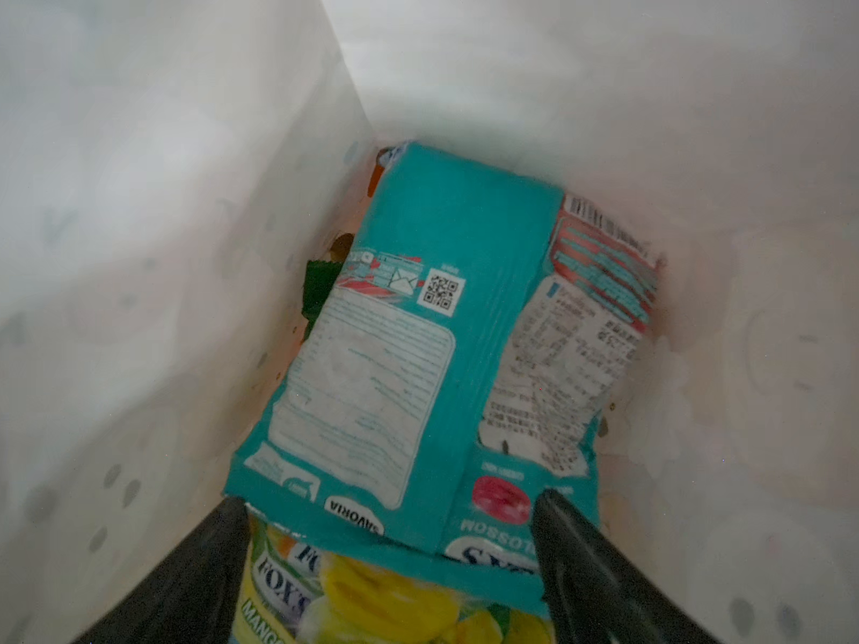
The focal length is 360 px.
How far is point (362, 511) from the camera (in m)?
0.120
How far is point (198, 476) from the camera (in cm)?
13.2
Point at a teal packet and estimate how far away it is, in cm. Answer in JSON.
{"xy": [413, 439], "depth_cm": 11.4}
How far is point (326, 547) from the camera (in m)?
0.124
